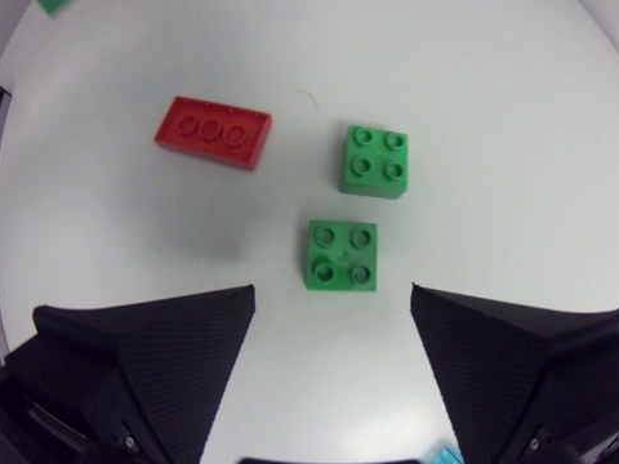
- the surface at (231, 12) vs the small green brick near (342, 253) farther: The surface at (231, 12)
